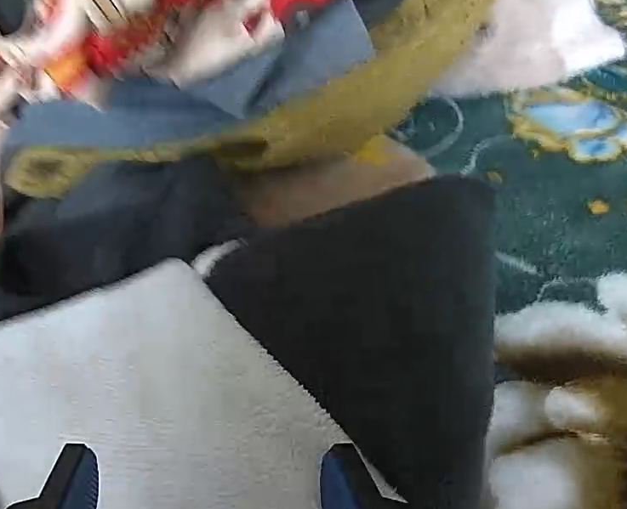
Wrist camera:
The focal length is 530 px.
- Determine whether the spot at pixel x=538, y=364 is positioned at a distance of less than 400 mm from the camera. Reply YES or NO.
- YES
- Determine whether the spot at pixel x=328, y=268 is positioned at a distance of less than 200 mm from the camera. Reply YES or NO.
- YES
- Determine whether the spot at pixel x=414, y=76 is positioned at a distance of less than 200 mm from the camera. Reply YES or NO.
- NO
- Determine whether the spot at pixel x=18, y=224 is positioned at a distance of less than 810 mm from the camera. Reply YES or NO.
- YES
